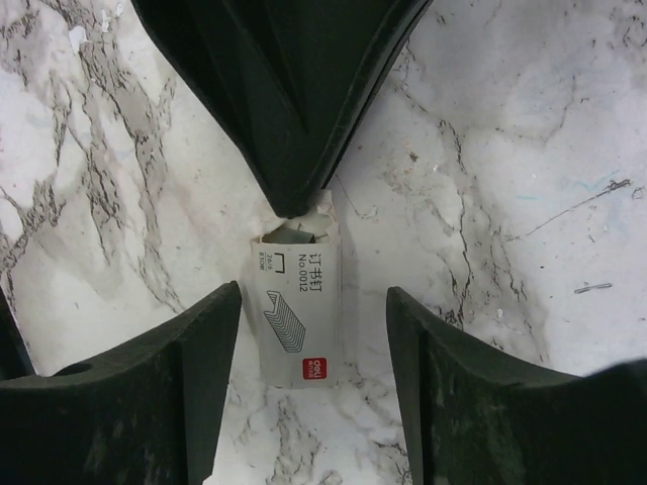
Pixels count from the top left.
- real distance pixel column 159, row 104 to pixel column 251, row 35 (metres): 0.068
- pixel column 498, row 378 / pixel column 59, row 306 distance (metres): 0.181
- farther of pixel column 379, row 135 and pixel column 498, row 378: pixel column 379, row 135
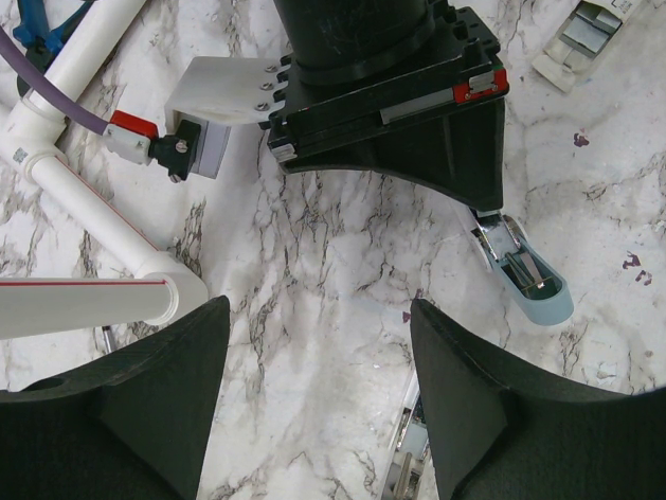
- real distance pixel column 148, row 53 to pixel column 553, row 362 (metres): 0.369
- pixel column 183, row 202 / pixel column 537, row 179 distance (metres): 0.248
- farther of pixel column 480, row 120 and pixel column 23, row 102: pixel column 23, row 102
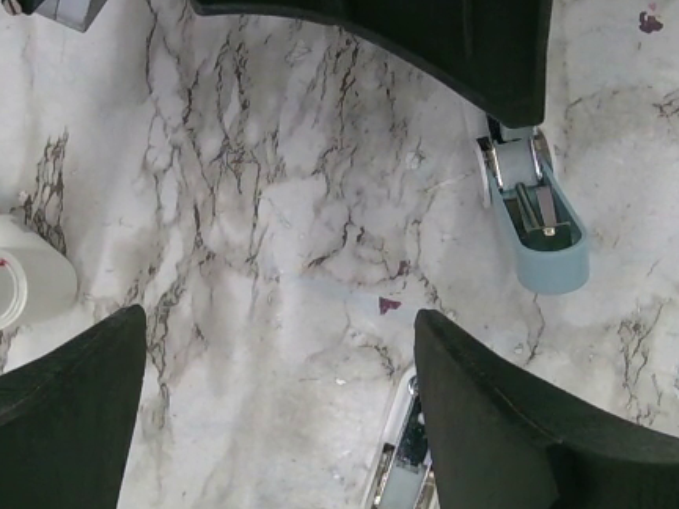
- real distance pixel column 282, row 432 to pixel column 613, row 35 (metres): 0.215
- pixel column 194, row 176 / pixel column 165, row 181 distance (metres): 0.014
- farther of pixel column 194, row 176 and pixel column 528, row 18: pixel column 194, row 176
